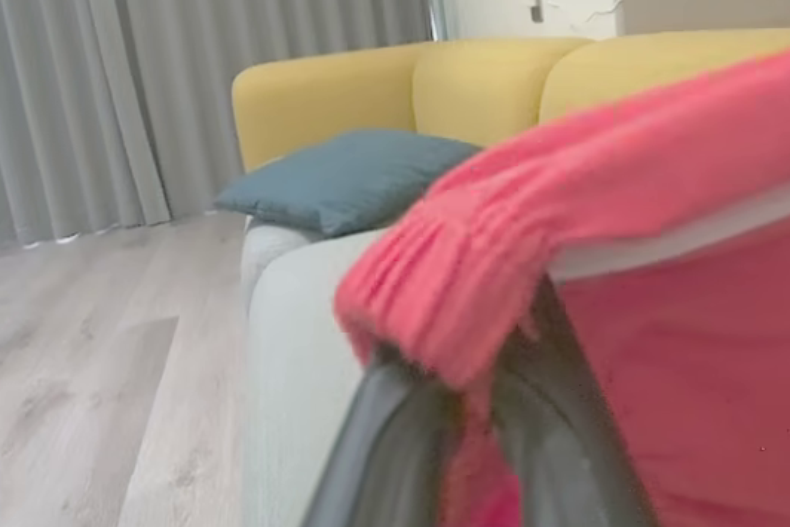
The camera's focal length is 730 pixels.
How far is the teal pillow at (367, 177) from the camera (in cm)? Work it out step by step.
Real size ≈ 48.5 cm
Endpoints: (260, 219), (461, 142)
Size in pixels = √((461 - 260)² + (219 - 142)²) = 215 px
Distance from the camera = focal length · real size / size in pixels = 730 · 48.5 / 215 = 164.7 cm
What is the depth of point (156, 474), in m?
1.326
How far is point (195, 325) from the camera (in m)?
2.035
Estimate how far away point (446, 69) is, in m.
2.194
